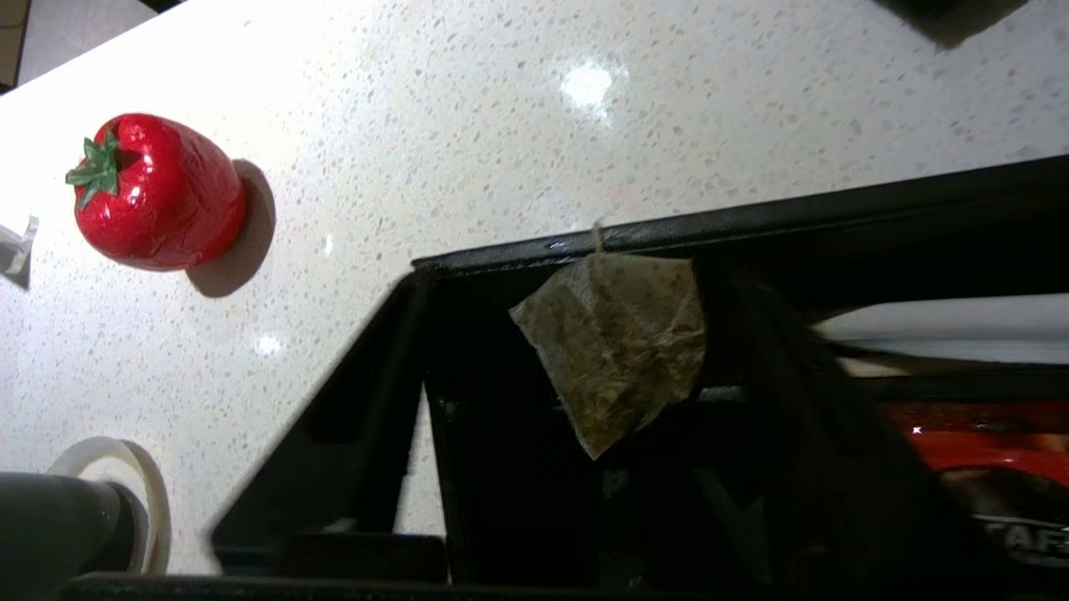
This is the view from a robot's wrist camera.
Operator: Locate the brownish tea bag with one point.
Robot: 613,343
